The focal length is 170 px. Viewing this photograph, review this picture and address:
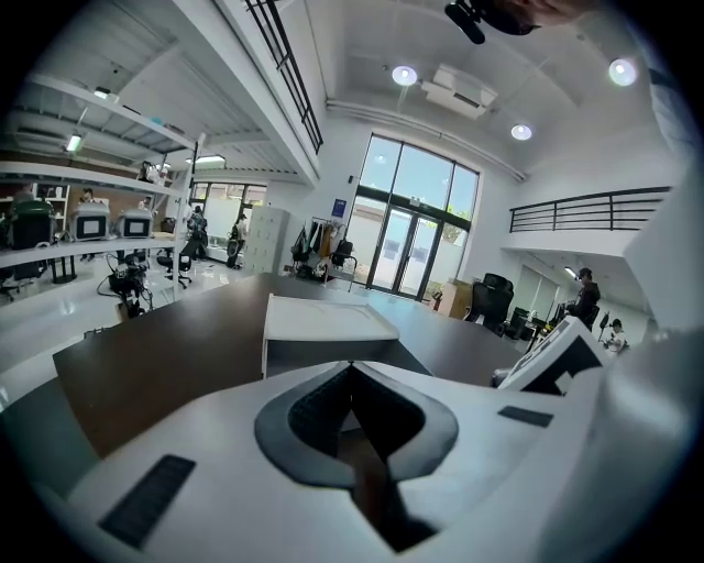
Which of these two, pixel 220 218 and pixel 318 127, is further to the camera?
pixel 220 218

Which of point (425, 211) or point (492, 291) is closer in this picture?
point (492, 291)

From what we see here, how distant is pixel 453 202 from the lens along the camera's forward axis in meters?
4.392

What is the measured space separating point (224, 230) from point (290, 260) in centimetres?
261.7

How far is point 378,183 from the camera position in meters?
4.401

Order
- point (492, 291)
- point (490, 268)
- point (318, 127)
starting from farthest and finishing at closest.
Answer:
point (490, 268)
point (318, 127)
point (492, 291)

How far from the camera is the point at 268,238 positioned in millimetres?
4014

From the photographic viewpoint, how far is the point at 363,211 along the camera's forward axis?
459.2cm

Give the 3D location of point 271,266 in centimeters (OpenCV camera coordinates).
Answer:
(-213.1, -33.1, 417.1)

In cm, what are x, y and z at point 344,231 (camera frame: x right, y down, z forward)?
(-17.0, -126.9, 431.6)

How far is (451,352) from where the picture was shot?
0.487 meters

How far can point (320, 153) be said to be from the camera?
400.8 cm

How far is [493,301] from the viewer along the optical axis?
171.4 centimetres

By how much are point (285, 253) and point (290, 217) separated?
1036mm

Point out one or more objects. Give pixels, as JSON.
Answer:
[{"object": "box", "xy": [320, 320]}]

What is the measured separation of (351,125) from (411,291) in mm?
5377

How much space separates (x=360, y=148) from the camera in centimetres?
399.4

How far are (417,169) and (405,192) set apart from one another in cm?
87.7
